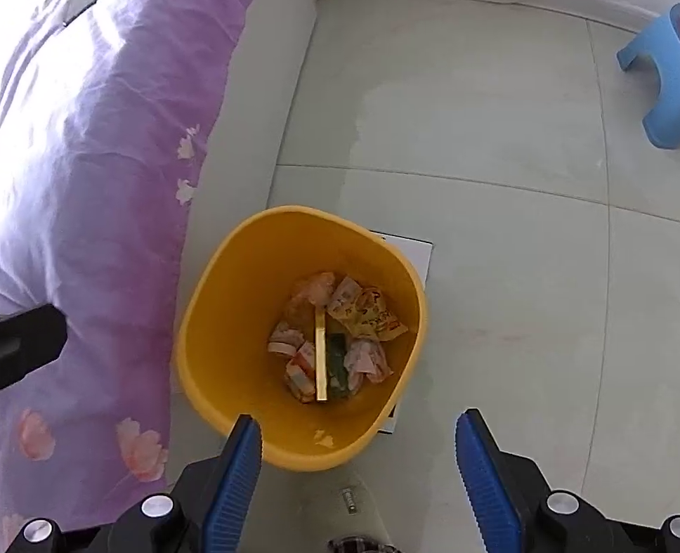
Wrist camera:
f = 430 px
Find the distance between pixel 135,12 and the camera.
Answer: 356 millimetres
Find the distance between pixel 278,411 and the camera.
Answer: 475 millimetres
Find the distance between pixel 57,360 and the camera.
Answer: 319 millimetres
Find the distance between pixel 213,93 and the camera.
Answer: 448 millimetres
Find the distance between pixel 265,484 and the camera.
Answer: 684 millimetres
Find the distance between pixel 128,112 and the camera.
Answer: 358 millimetres
